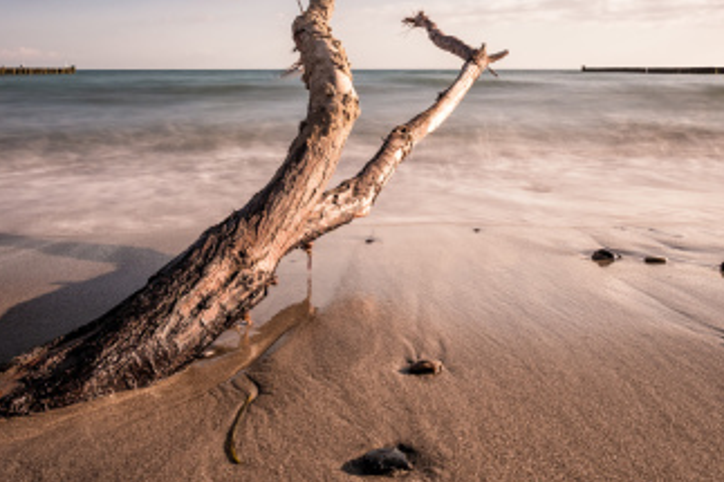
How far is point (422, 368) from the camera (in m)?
2.801
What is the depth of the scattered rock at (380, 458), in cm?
210.4
